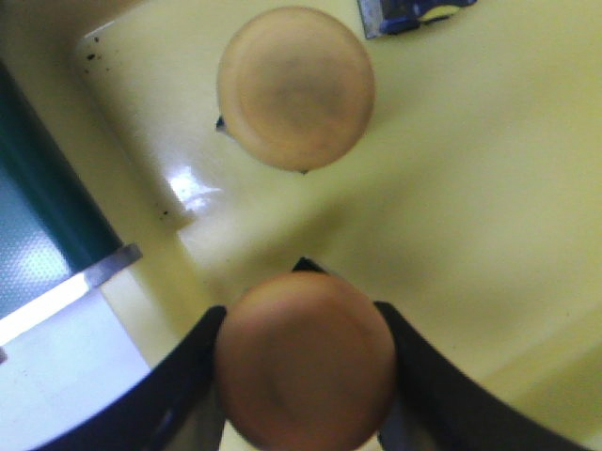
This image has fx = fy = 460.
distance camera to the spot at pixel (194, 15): 7.0 inches.
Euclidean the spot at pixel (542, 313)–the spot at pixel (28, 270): 7.7 inches.
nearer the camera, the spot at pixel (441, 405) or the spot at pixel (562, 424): The spot at pixel (441, 405).
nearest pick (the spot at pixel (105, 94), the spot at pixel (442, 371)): The spot at pixel (442, 371).
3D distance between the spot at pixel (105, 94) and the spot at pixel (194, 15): 1.8 inches.
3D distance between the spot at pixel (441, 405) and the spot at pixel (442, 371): 0.4 inches.
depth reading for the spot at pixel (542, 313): 8.0 inches.
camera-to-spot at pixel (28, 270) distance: 4.4 inches.
